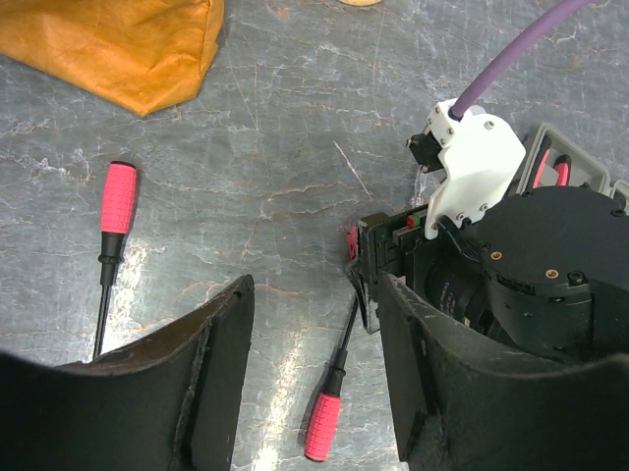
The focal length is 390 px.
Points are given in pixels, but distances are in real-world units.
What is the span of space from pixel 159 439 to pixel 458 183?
18.0 cm

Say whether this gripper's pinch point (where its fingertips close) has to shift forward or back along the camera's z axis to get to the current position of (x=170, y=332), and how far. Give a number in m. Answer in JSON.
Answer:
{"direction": "back", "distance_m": 0.059}

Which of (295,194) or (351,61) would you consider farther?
(351,61)

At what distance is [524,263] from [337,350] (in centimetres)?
24.1

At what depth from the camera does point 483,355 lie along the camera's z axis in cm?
7.4

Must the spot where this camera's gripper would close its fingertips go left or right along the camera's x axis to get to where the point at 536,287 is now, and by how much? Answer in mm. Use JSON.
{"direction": "right", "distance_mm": 84}

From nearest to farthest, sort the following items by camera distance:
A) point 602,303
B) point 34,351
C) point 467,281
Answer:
point 602,303, point 467,281, point 34,351

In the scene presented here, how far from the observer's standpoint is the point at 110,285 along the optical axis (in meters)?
0.30

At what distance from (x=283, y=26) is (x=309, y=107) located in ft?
0.27

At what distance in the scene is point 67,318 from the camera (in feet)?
0.96

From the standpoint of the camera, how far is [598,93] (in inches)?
19.69

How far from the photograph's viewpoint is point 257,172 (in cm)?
34.9

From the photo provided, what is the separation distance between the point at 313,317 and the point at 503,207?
0.22m

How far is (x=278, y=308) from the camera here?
0.35 meters

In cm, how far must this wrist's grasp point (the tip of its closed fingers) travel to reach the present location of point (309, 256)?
21.0

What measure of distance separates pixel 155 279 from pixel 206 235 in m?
0.06

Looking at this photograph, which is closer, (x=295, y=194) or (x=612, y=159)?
(x=295, y=194)

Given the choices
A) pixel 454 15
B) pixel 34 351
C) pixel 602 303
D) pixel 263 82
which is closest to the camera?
pixel 602 303

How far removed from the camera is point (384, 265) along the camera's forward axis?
0.26 metres

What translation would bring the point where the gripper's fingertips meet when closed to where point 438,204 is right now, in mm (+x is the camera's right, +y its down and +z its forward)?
(68, -38, 66)

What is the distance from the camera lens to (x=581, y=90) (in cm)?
49.1

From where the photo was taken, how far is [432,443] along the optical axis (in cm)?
7.9

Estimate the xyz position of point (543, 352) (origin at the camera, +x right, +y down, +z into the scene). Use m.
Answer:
(0.100, 0.052, 0.172)

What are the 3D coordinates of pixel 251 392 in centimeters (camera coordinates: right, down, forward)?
(-6.0, 13.5, 33.4)

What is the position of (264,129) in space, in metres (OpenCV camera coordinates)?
(-0.051, -0.099, 0.354)

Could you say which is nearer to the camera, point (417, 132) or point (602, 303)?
point (602, 303)

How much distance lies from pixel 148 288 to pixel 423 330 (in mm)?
278
